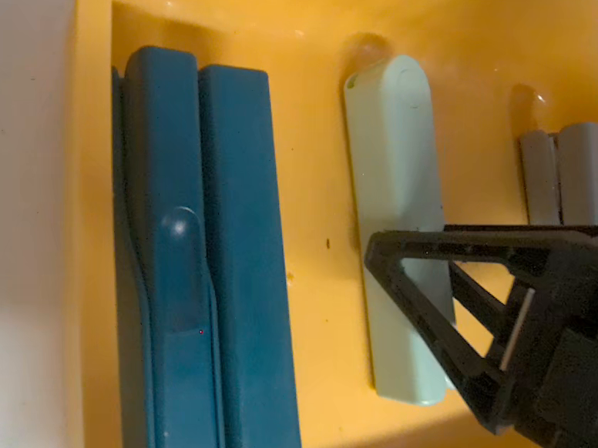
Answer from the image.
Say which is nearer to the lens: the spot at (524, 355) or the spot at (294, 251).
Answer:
the spot at (524, 355)
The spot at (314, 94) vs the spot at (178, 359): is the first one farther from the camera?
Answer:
yep
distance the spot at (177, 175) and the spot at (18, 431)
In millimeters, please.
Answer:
90 mm
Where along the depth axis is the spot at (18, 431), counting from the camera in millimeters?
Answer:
150 mm
